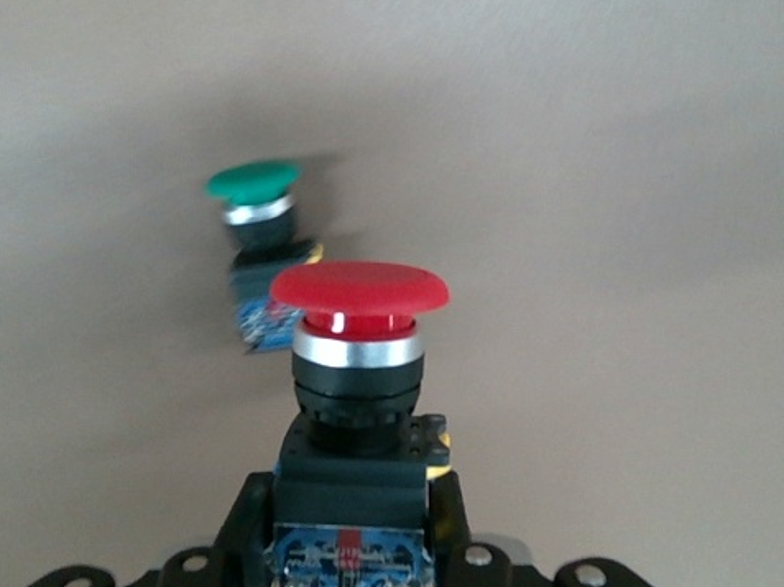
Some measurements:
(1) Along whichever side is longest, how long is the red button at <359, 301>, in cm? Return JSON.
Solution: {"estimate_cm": 3.8}
